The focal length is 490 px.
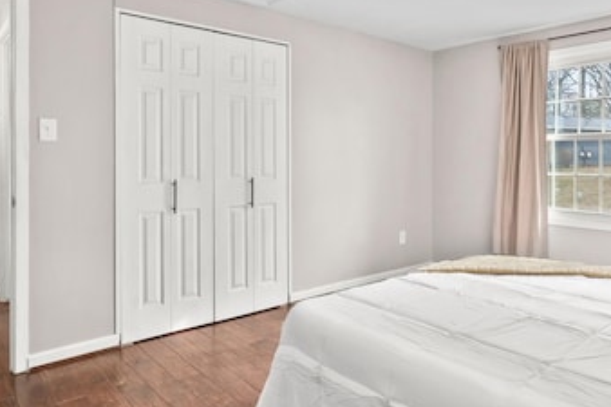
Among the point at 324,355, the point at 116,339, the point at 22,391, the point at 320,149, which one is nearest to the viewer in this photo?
the point at 324,355

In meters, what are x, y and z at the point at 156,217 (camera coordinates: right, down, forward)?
(-0.97, 0.08, 3.49)

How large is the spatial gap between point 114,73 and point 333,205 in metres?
2.06

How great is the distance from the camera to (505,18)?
3809mm

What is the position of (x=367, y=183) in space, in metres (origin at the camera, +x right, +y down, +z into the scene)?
(0.61, -0.20, 4.65)

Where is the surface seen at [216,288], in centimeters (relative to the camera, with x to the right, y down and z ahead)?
(-62, 60, 378)

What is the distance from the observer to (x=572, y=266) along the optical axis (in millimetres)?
2408

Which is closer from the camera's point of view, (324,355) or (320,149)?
(324,355)

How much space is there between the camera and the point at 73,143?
3147mm

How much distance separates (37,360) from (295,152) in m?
2.19

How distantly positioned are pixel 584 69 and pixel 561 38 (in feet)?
1.08

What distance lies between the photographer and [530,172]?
4074 millimetres

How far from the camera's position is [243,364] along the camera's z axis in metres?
3.07

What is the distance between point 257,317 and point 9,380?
1.53 metres

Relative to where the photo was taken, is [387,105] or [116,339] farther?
[387,105]

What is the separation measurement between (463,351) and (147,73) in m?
2.72

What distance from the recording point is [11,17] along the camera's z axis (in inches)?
116

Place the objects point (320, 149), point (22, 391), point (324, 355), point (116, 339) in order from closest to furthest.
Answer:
point (324, 355) → point (22, 391) → point (116, 339) → point (320, 149)

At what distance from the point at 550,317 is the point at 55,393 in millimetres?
2456

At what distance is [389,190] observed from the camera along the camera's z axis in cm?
483

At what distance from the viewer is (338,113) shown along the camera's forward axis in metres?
4.38

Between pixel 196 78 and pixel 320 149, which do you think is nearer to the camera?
pixel 196 78

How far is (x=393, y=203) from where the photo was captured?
16.0ft
